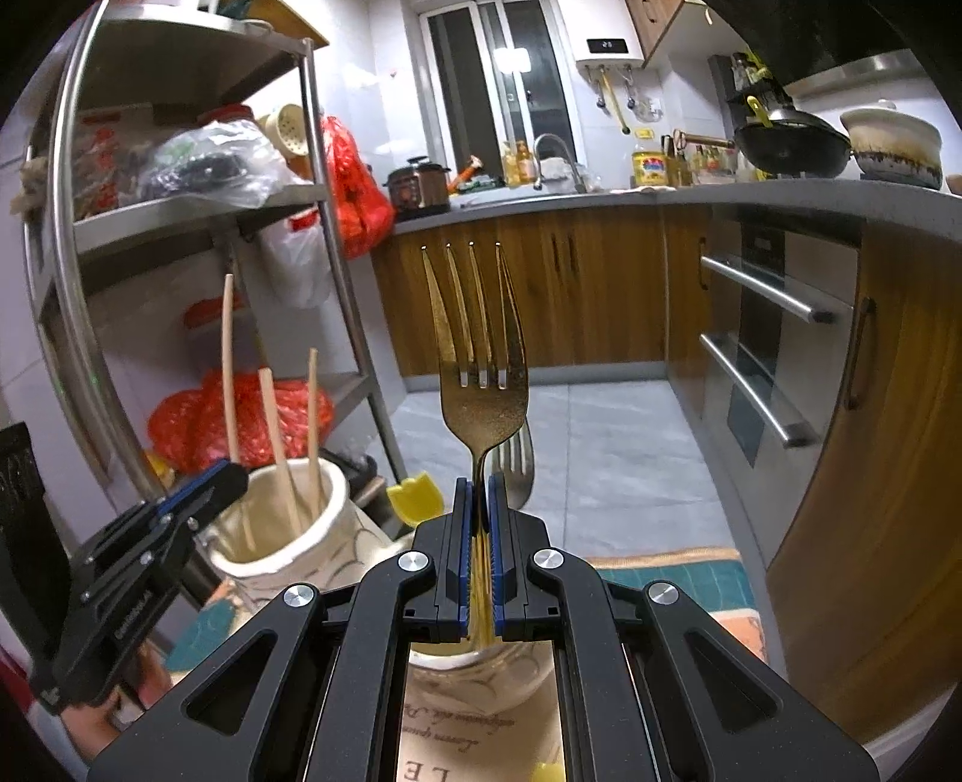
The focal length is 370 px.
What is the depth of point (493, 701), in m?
0.12
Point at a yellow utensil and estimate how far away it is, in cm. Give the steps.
Location: (417, 495)
Edges: (393, 511), (439, 489)
Size in the image = √((439 − 393)² + (511 − 489)²) = 51 px
True size ≈ 2.4 cm
Distance = focal length × true size / size in the image = 370 × 2.4 / 51 = 17.4 cm
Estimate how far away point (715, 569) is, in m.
0.21
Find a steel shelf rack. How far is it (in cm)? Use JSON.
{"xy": [324, 199], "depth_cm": 62.1}
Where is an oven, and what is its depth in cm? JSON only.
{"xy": [775, 336], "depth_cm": 51.3}
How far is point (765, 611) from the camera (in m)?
0.47
